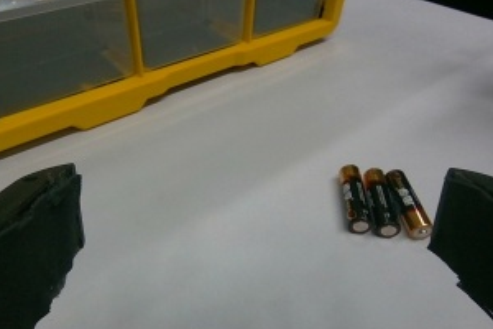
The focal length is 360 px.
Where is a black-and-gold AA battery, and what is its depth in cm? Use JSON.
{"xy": [416, 219], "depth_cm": 21.0}
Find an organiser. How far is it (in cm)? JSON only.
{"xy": [40, 51], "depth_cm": 24.2}
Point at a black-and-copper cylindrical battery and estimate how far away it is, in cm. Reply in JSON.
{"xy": [387, 221], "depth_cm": 20.9}
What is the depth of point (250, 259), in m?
0.201
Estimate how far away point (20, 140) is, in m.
0.252
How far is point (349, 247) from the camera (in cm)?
21.0
